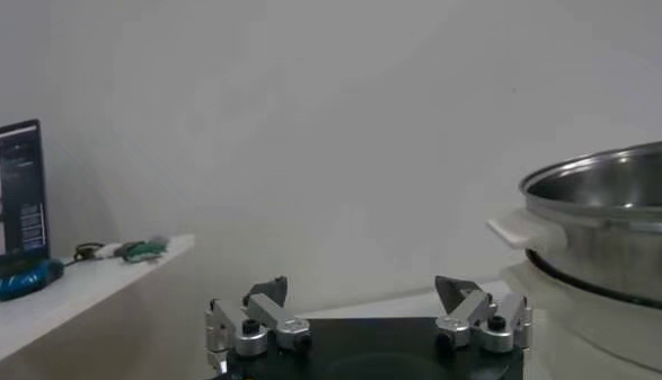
[request] How far is the surface at [353, 19] to the surface at [108, 81] in mm? Format: JSON
[reply] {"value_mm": 460}
[request] what is distance of the surface at [123, 139] to the camera
Report lengths in mm. Format: JSON
[reply] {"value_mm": 708}
[request] Determine whether the surface at [187, 257] is positioned farther from the camera than the surface at [420, 32]. Format: JSON
[reply] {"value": true}
[request] how far away is the surface at [351, 165] from the camera in this shot
Report lengths in mm. Format: JSON
[reply] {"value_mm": 662}
